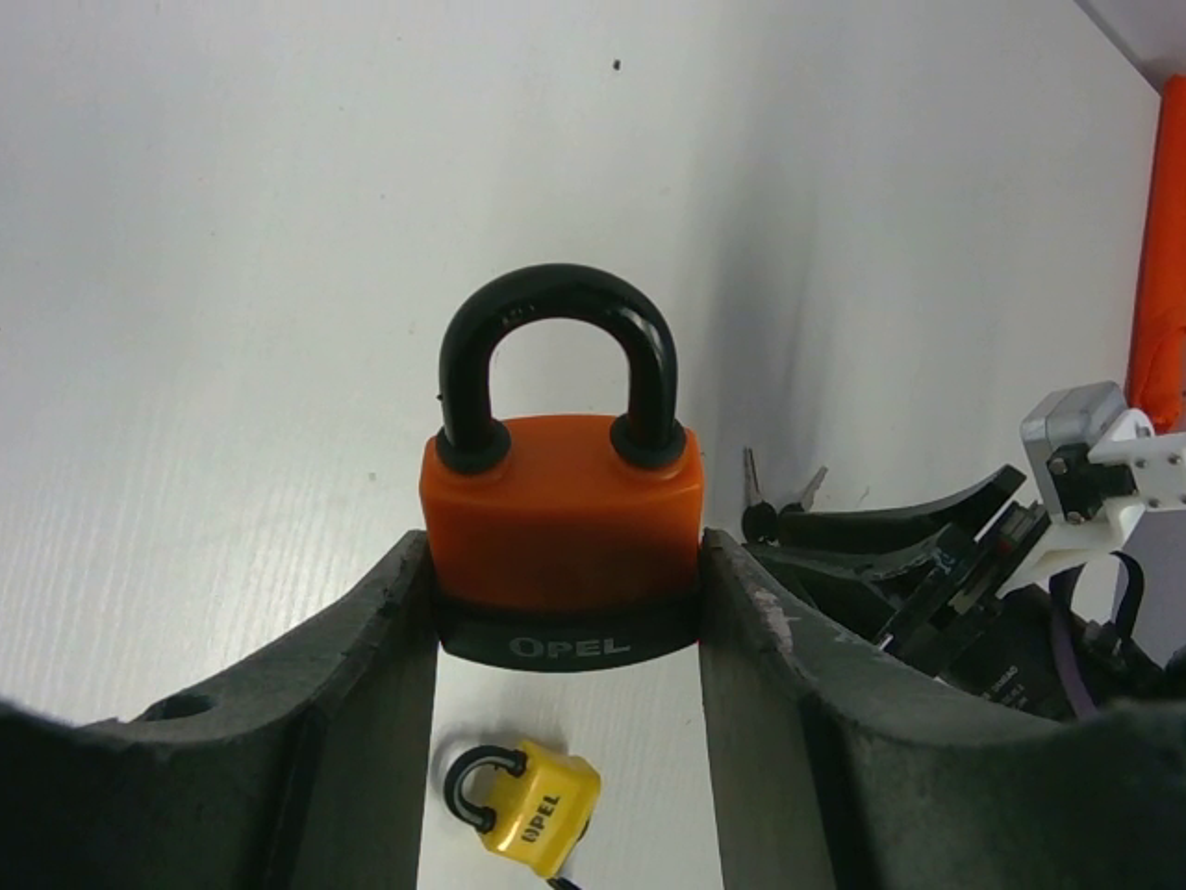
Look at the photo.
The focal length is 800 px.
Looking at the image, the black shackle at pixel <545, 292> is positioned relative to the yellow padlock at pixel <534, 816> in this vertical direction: up.
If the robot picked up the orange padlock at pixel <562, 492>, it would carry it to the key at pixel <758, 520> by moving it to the right in the frame.
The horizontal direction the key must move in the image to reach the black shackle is left.
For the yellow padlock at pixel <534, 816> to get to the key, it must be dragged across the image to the right.
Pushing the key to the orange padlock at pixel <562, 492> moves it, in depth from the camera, closer
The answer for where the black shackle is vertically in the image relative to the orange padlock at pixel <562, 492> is up.
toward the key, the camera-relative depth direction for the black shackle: farther
